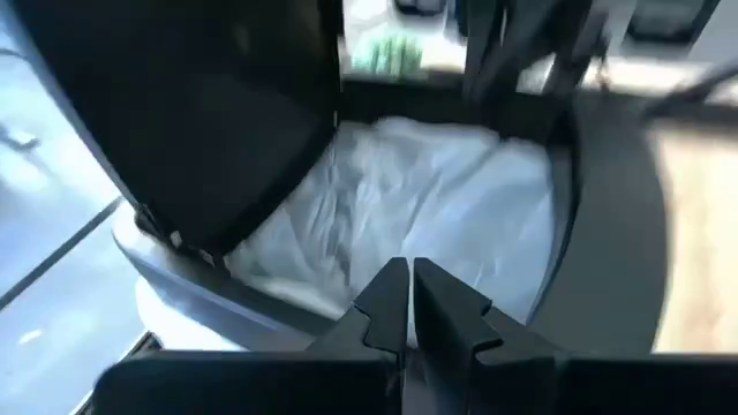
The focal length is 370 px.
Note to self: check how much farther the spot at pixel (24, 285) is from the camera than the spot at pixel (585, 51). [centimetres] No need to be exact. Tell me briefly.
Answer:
Estimated 140 cm.
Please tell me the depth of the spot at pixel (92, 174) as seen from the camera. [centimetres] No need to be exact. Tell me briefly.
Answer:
208 cm, roughly.
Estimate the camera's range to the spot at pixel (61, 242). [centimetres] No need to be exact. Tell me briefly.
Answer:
About 175 cm.
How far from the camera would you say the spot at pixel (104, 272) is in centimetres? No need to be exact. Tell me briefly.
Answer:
Depth: 159 cm.
